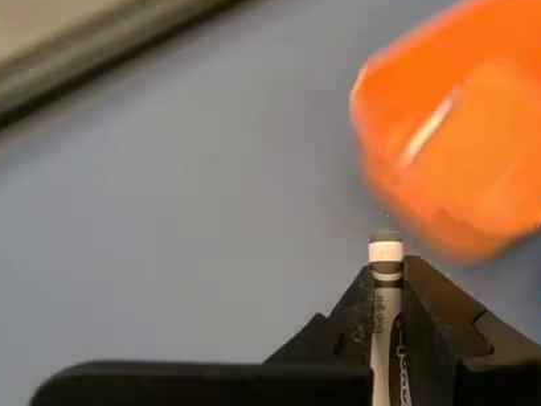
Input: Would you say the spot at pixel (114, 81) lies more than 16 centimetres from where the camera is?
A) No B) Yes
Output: B
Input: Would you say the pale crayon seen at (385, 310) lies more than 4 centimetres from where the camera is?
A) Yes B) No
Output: A
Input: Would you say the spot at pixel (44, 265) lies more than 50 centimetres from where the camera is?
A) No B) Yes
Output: A
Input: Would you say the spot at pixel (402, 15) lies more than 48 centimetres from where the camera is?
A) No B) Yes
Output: A
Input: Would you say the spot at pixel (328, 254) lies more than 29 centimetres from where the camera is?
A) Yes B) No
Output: B
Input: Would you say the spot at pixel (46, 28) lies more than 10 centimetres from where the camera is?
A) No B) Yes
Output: B
